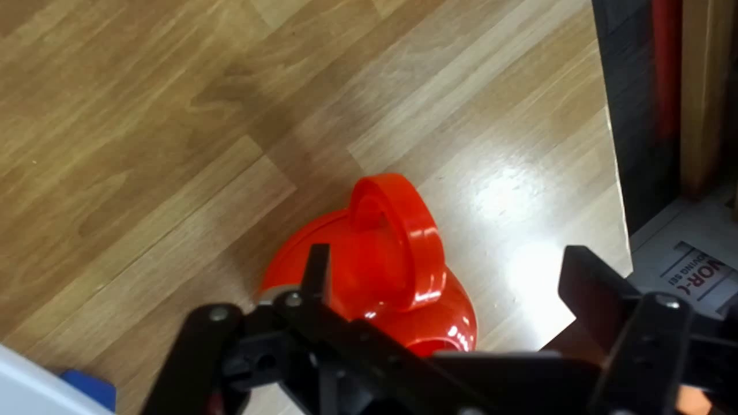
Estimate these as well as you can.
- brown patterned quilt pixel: not in the image
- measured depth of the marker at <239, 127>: marker not visible
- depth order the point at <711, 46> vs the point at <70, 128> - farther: the point at <711, 46>
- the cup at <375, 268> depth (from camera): 20.1 cm
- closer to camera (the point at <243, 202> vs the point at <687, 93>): the point at <243, 202>
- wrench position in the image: no wrench in this image
